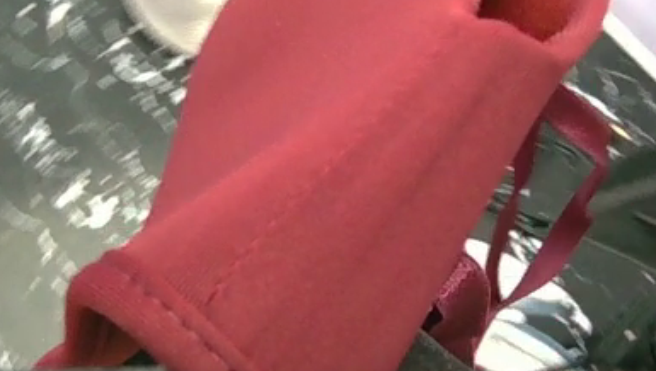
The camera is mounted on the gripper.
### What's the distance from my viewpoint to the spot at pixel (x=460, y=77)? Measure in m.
0.083 meters

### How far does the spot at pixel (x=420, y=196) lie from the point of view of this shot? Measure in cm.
8.2 centimeters

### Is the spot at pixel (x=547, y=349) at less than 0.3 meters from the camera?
no

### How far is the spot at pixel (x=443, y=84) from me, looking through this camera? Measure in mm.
83 millimeters

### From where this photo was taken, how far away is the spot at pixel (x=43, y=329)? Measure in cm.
50.6 centimeters

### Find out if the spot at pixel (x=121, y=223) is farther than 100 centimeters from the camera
no

